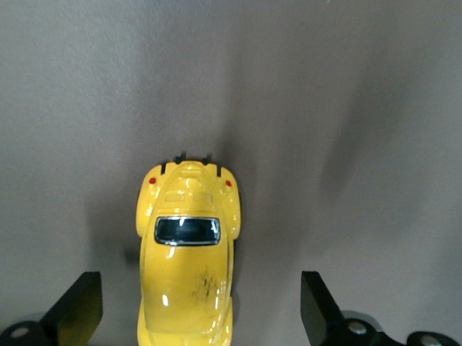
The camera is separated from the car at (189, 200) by 0.133 m.
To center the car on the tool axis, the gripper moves 0.003 m left and 0.045 m up.
